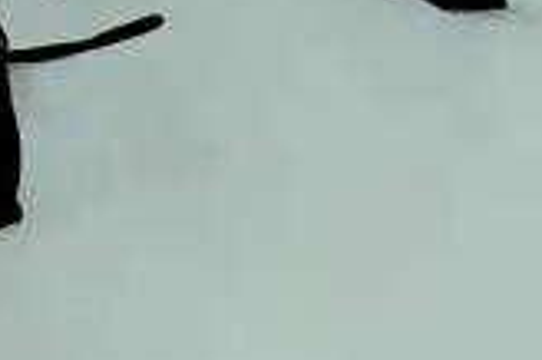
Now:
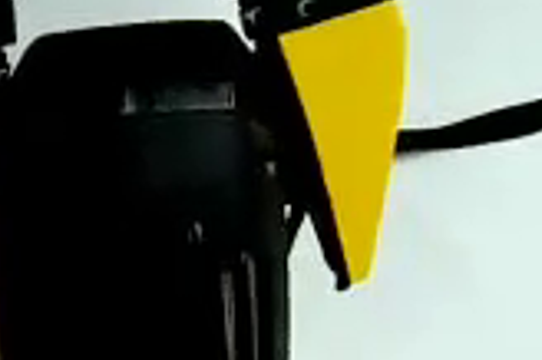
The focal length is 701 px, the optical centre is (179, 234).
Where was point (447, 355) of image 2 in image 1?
[101, 112]
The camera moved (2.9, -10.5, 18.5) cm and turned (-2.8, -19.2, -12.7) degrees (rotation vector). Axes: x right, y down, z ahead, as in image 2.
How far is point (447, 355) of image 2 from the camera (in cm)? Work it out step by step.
In image 1: (101, 112)
Lens distortion: too large to triangulate
Depth by eye ≈ 16.3 cm
